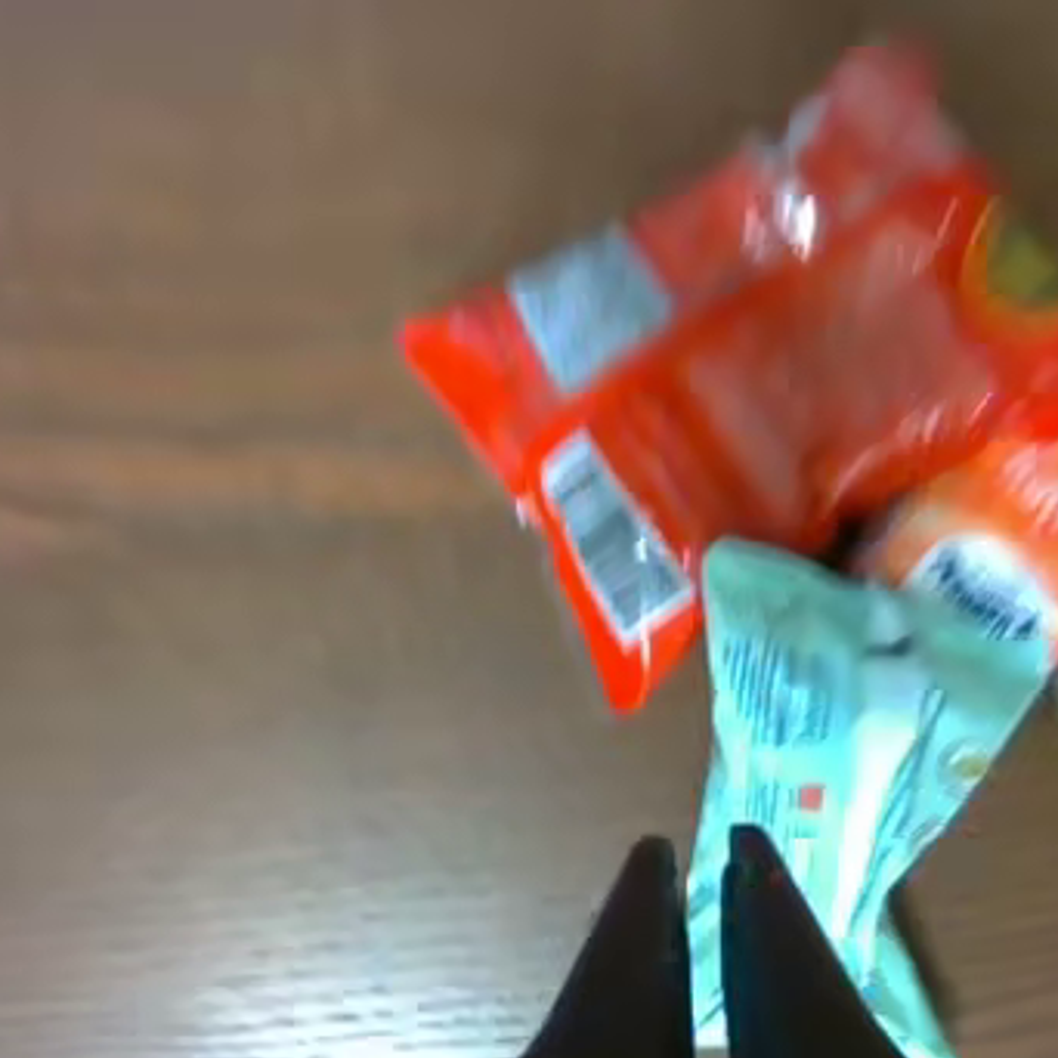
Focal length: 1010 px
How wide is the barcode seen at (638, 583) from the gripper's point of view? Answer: Around 1.8 cm.
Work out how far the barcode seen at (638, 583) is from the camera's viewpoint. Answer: Around 22.5 cm.
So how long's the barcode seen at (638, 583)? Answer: Around 4.5 cm.
